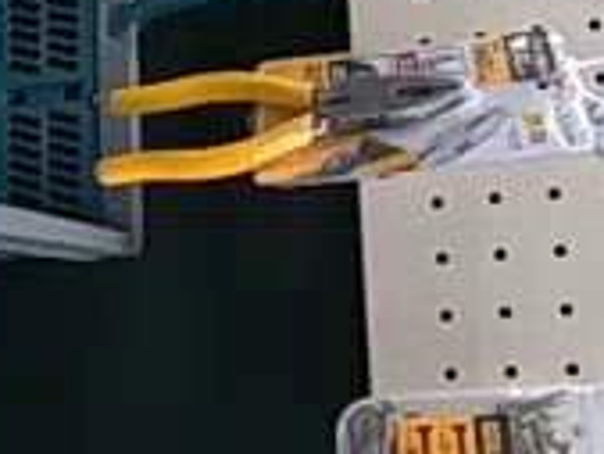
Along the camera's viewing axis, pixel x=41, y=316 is 48.9 cm out.
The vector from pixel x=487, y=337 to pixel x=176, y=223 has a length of 19.6 cm.
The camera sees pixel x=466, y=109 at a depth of 32.8 cm.
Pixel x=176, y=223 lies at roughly 47.7 cm from the camera.
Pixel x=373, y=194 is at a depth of 41.8 cm.
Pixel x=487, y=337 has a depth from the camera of 40.0 cm.
